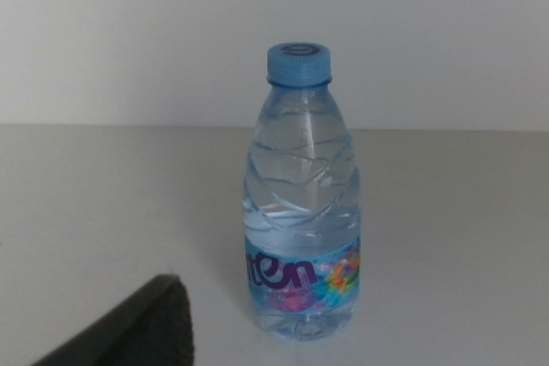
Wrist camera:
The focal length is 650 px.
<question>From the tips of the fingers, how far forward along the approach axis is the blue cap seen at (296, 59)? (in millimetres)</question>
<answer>213</answer>
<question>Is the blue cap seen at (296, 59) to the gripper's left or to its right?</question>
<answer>left</answer>
